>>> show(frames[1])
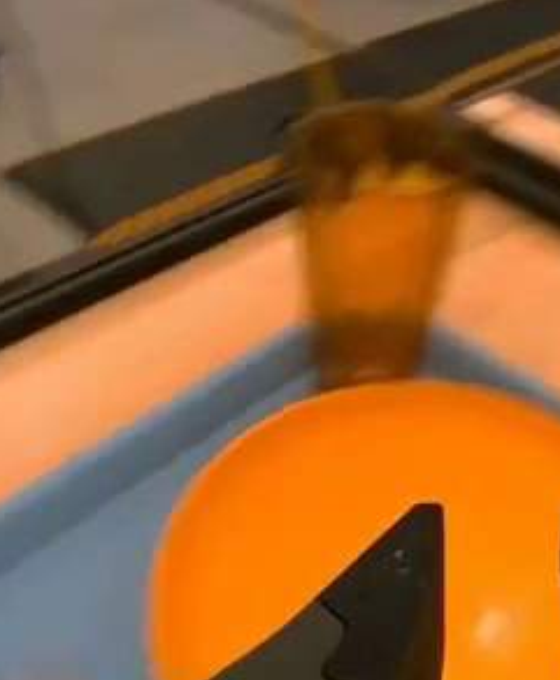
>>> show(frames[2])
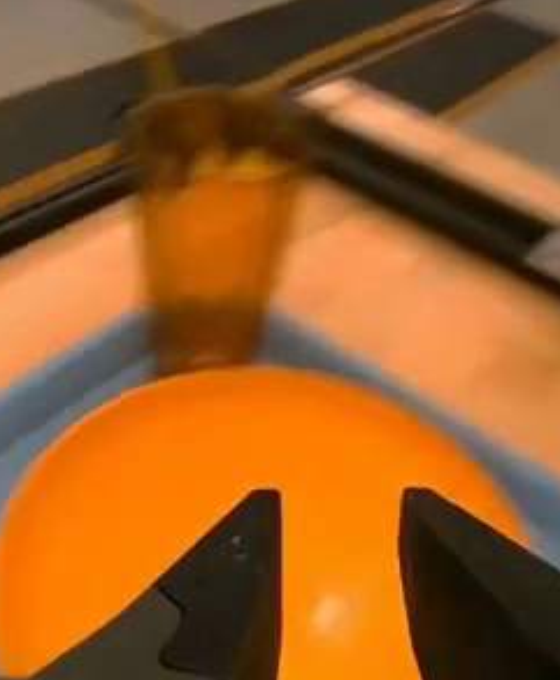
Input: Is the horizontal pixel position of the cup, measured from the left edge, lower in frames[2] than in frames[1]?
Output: yes
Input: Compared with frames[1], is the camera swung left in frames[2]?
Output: no
